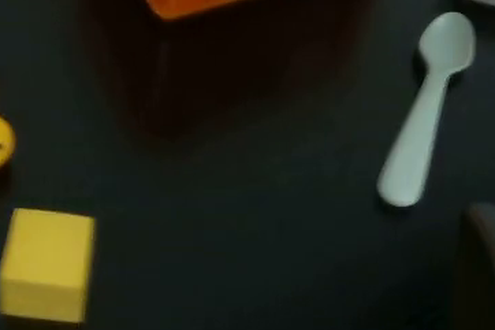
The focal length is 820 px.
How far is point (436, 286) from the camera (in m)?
0.448
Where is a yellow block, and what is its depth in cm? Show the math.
Location: (47, 252)
Edge pixels: (38, 317), (50, 213)
Span in pixels = √((50 - 38)² + (317 - 213)²) = 105 px
Real span ≈ 4.9 cm
Distance from the camera = focal length × real span / span in pixels = 820 × 4.9 / 105 = 38.3 cm
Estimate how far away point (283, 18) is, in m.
0.579
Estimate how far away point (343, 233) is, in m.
0.462
